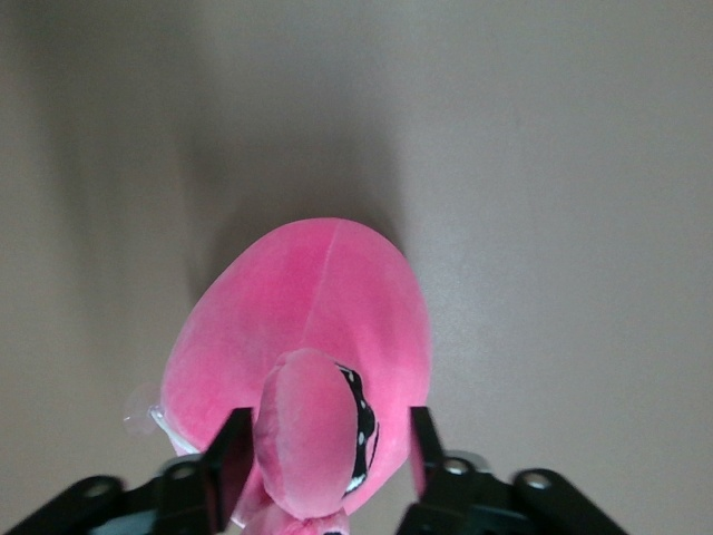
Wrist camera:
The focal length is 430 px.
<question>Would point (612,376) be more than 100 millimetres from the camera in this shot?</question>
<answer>yes</answer>
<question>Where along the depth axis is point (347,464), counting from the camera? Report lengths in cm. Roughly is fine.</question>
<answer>14 centimetres</answer>
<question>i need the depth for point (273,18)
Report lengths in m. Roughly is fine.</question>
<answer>0.31 metres</answer>
